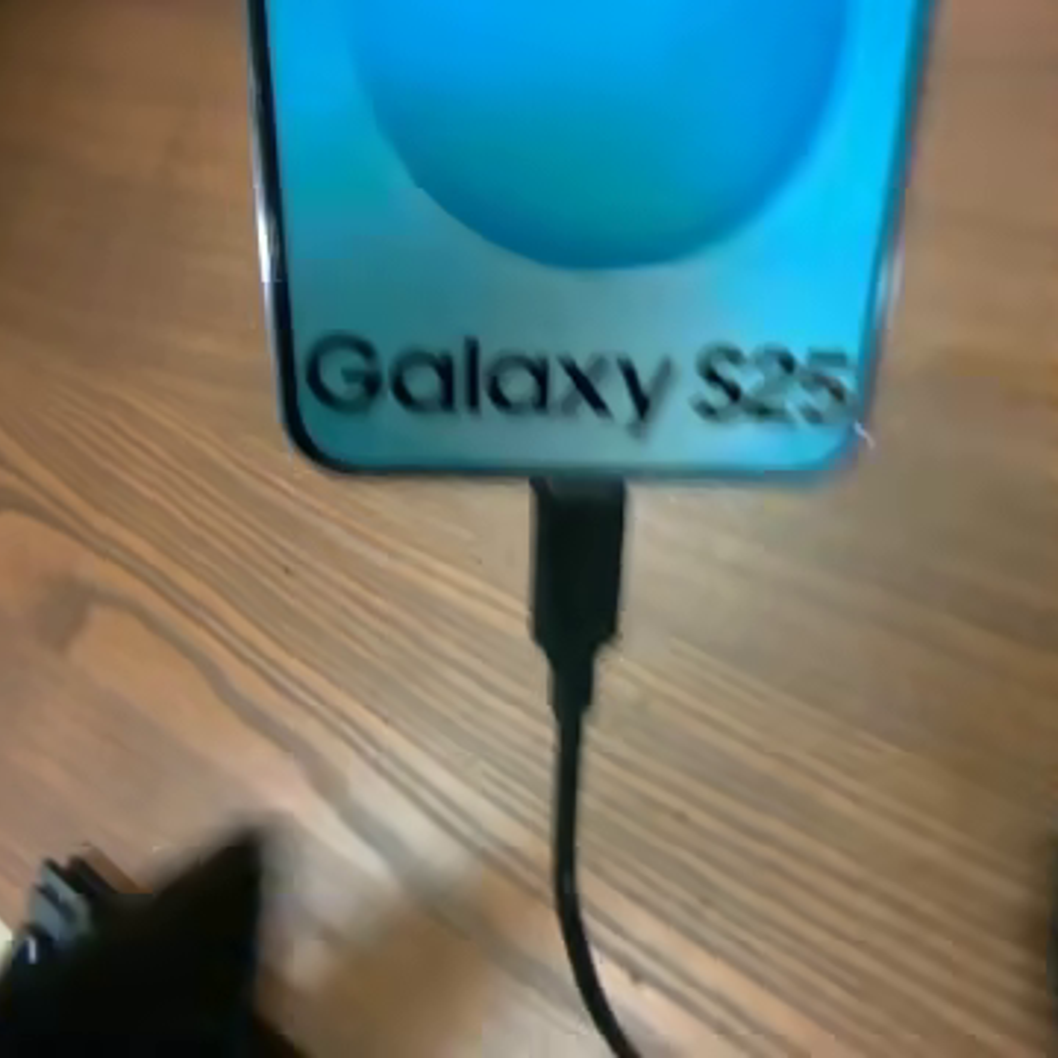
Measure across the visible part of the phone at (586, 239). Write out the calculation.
Real size ≈ 6.9 cm
Edges: (263, 239), (891, 239)
Size in pixels = 891 − 263 = 628 px
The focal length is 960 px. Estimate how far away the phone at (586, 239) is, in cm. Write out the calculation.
Depth = focal length × real size ÷ size in pixels = 960 × 6.9 ÷ 628 = 10.5 cm
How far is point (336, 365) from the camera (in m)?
0.105
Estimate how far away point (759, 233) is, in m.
0.106
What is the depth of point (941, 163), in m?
0.344
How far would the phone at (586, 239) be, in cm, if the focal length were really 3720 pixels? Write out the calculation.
Depth = focal length × real size ÷ size in pixels = 3720 × 6.9 ÷ 628 = 40.9 cm
